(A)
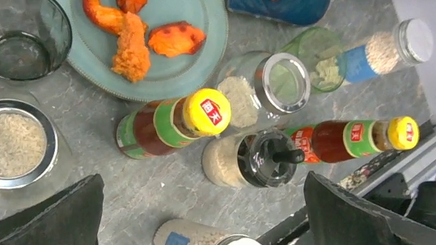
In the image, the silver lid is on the left.
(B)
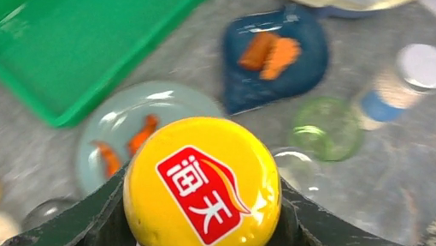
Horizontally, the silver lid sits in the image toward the right.
